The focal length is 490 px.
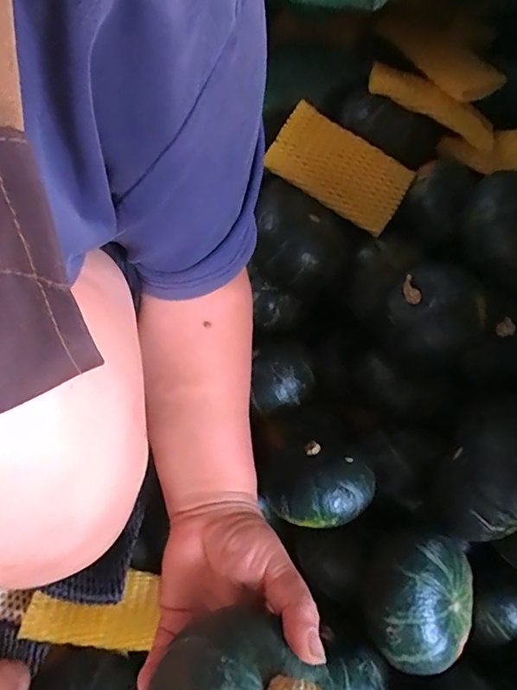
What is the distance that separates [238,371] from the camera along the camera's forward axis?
1.129ft

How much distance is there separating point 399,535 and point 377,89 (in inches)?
16.19

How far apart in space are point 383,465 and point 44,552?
342 millimetres

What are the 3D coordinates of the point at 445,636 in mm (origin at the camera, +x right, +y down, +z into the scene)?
(137, 214, 362)

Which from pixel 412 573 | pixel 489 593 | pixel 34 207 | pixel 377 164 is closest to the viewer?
pixel 34 207

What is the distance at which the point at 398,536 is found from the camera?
0.389 m

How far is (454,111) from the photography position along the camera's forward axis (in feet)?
1.594

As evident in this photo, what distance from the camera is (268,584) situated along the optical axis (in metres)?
0.279

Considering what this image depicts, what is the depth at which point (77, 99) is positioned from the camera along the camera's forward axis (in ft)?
0.495

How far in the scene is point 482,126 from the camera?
48.8 centimetres

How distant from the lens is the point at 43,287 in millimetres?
137

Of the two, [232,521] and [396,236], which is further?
[396,236]

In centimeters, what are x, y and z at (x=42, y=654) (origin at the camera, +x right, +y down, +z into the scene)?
(-18.1, 26.0, 41.5)

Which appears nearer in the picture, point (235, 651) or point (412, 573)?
point (235, 651)

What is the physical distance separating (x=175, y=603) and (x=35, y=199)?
265 millimetres

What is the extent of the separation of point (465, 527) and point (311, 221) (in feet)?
1.006

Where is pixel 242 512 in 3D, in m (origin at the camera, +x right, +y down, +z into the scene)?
(-0.010, 0.105, 0.311)

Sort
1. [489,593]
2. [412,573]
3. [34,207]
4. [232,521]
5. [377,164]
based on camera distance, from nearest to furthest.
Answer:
[34,207] < [232,521] < [412,573] < [489,593] < [377,164]

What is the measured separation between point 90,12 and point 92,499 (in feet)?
0.593

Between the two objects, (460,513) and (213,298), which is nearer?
(213,298)

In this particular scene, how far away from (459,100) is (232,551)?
1.532 ft

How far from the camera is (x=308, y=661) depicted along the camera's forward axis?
0.247 metres

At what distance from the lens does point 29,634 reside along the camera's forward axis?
412mm
